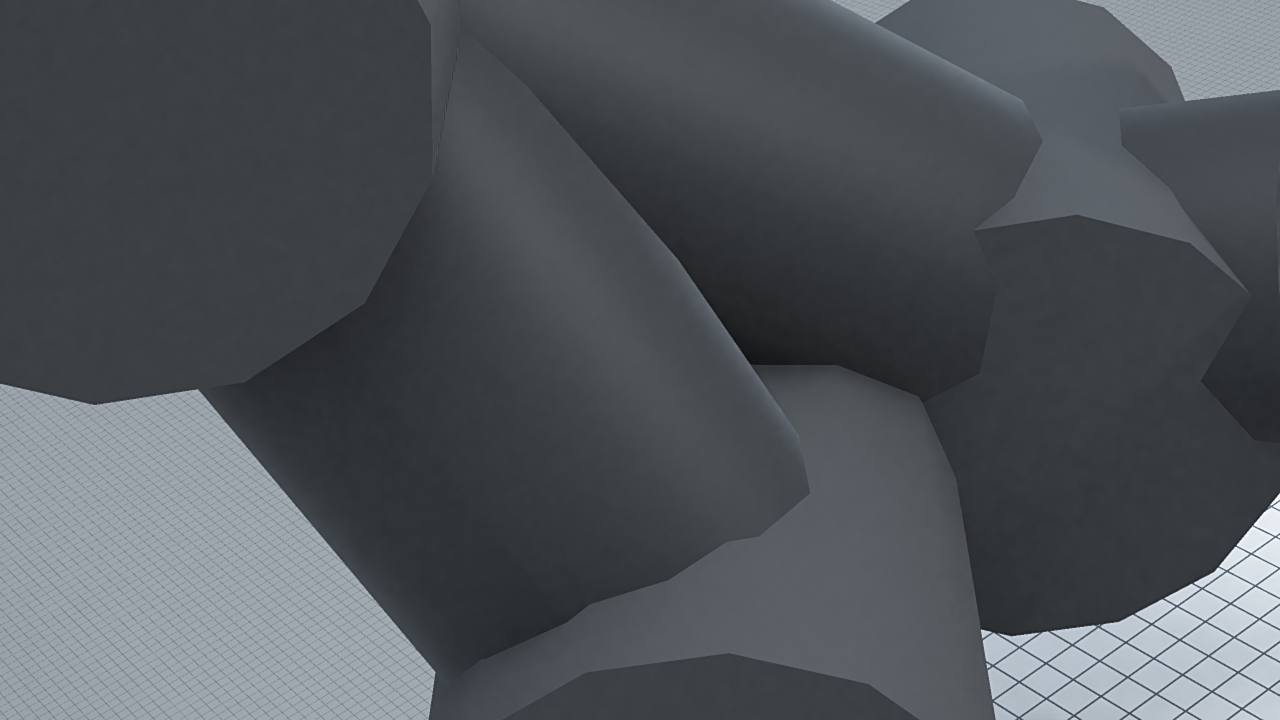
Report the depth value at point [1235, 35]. 92.6 inches.
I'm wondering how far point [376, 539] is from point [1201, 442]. 7.2 inches.
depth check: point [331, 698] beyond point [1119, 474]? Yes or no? Yes.
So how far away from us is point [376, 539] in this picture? 15.2 inches.
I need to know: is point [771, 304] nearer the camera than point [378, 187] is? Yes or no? No.
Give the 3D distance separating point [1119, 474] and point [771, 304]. 3.9 inches.
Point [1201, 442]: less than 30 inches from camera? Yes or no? Yes.
